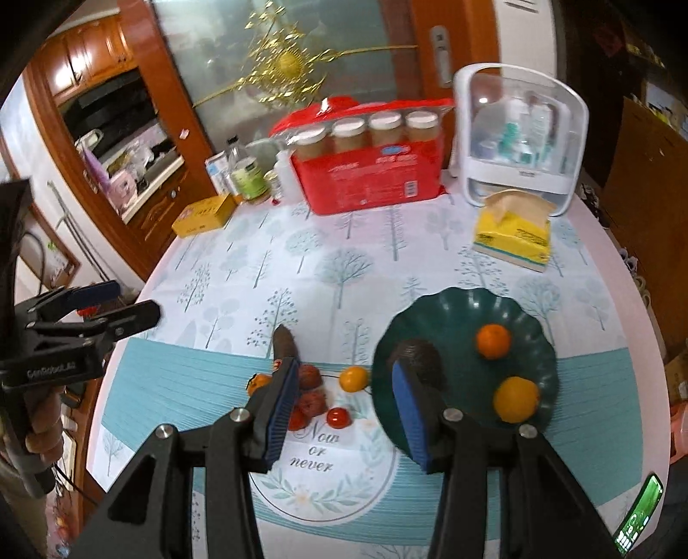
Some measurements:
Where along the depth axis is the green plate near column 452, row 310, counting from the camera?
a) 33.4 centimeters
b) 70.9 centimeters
a) 33.4 centimeters

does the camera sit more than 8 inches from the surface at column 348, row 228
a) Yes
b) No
a) Yes

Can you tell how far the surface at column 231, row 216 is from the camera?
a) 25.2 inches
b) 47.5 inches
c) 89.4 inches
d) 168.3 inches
a) 25.2 inches

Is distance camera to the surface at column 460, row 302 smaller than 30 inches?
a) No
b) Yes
b) Yes

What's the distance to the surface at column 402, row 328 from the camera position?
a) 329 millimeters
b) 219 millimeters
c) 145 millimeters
a) 329 millimeters

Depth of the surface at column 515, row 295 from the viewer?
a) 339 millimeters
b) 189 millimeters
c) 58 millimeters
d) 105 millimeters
a) 339 millimeters

